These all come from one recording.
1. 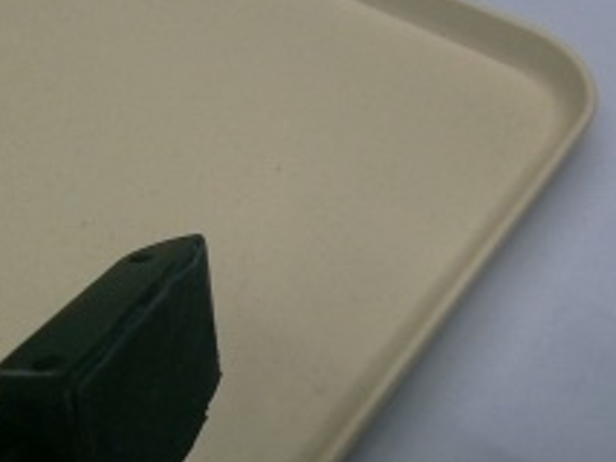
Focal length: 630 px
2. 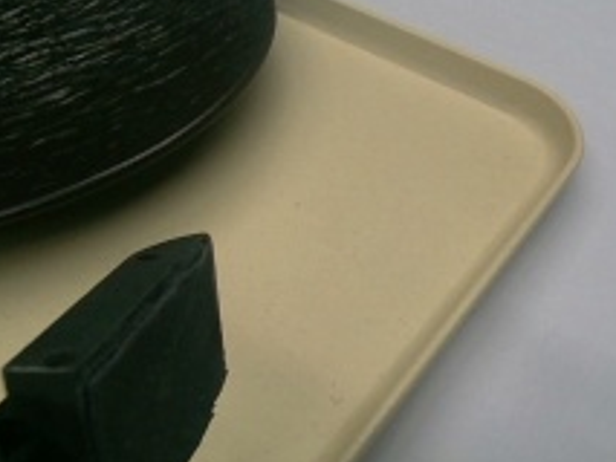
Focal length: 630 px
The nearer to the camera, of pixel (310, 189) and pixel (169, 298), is pixel (169, 298).
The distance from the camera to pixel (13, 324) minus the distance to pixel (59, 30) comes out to -0.070 meters.
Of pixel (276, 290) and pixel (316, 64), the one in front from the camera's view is pixel (276, 290).
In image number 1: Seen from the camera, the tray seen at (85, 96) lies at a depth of 0.191 meters.
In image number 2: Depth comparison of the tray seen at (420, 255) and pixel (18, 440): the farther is the tray seen at (420, 255).
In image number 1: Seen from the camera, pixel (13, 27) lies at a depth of 0.212 meters.
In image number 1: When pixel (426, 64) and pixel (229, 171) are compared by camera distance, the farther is pixel (426, 64).
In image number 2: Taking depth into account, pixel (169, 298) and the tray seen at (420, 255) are 0.107 meters apart.
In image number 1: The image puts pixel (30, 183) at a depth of 0.169 meters.
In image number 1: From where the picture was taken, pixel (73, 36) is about 0.210 meters away.
